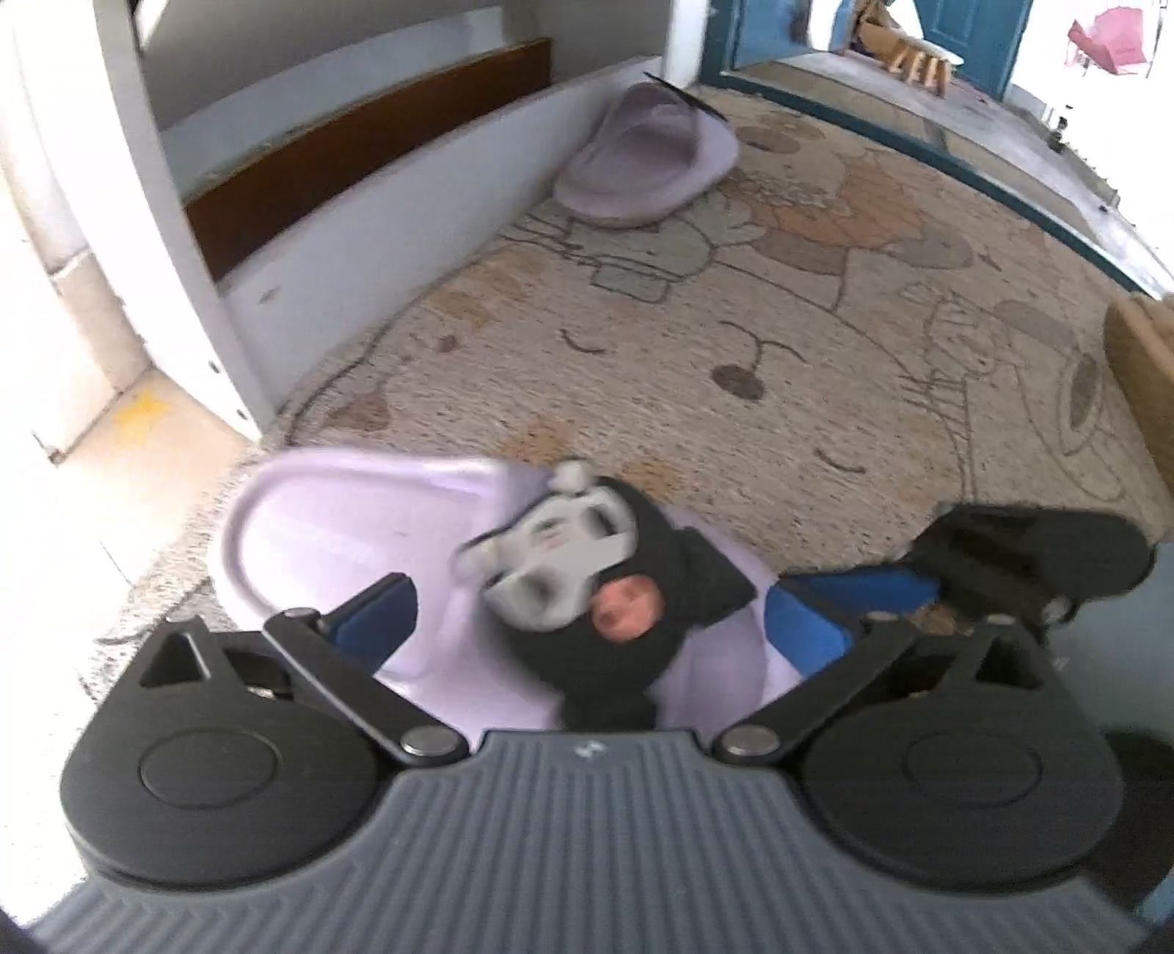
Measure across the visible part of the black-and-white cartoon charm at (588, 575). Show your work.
Real size ~ 5.0 cm
Endpoints: (530, 508), (667, 666)
Apparent size = sqrt((667 - 530)**2 + (666 - 508)**2) = 209 px
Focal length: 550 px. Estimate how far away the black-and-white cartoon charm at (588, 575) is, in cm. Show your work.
Depth = focal length * real size / apparent size = 550 * 5.0 / 209 = 13.2 cm
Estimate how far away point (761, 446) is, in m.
0.24
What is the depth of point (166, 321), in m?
0.19
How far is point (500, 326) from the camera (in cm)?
28.0
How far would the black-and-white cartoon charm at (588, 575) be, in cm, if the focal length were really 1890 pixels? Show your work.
Depth = focal length * real size / apparent size = 1890 * 5.0 / 209 = 45.2 cm
